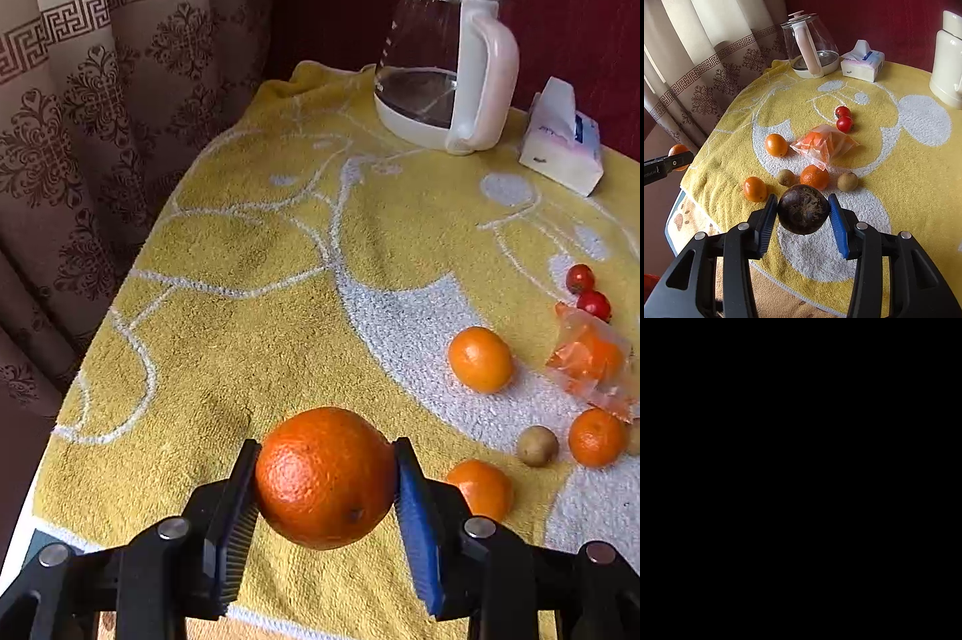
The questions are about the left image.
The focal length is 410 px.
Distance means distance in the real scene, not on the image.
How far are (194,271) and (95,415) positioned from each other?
126 mm

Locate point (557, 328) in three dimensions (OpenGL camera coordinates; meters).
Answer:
(0.184, -0.004, -0.281)

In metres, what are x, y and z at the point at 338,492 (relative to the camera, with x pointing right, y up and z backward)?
(0.004, -0.041, -0.093)

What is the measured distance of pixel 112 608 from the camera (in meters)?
0.059

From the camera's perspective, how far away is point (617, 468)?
8.62 inches

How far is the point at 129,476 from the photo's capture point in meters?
0.206

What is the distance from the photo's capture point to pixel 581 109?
0.692 metres

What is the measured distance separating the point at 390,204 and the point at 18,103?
368 mm

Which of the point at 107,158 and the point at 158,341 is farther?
the point at 107,158

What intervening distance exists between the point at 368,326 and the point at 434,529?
0.677 feet

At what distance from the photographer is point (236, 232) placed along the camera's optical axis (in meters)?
0.319

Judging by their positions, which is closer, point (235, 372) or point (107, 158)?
point (235, 372)

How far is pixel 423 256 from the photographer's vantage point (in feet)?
1.027

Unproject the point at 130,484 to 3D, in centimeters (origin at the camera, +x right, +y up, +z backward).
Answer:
(-10.9, -9.3, -20.4)

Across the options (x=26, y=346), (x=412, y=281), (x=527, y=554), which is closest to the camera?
(x=527, y=554)

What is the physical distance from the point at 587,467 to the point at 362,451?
20.5 cm

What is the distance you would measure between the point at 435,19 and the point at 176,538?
0.416 metres

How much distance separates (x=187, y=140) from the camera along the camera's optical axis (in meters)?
0.679

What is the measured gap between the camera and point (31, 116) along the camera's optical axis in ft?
0.947

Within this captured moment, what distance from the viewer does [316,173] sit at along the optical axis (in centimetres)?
35.6

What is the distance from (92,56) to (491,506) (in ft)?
1.881

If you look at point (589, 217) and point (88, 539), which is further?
point (589, 217)

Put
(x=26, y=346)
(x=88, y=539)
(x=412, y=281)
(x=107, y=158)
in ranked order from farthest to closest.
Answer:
(x=107, y=158), (x=26, y=346), (x=412, y=281), (x=88, y=539)
